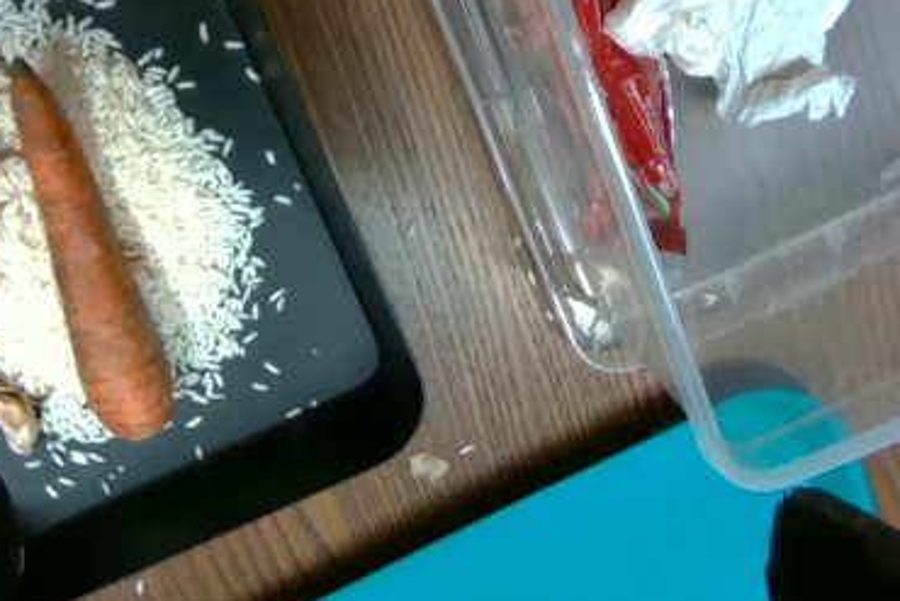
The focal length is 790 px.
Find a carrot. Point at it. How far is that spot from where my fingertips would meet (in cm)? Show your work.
Where the fingertips would meet: pixel (389, 519), depth: about 9.5 cm
Carrot: pixel (120, 361), depth: about 25.5 cm
Ahead = object depth - fingertip depth = 25.5 - 9.5 = 16.0 cm
Right of the fingertips: about -8.8 cm
Down from the fingertips: about 0.6 cm
Total distance = sqrt(ahead^2 + right^2 + down^2) = sqrt(16.0^2 + (-8.8)^2 + 0.6^2) = 18.3 cm
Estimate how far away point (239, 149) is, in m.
0.270
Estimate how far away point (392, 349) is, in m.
0.295
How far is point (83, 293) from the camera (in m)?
0.249
